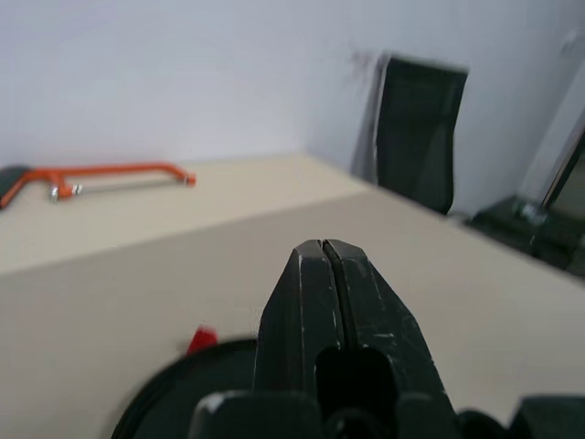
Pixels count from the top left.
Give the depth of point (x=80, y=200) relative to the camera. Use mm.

457 millimetres, roughly.

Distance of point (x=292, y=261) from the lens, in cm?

Estimated at 8.2 centimetres.

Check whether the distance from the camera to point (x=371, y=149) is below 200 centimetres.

Yes

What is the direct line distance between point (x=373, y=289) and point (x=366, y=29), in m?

About 0.892 metres apart.

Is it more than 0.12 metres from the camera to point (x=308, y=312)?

No

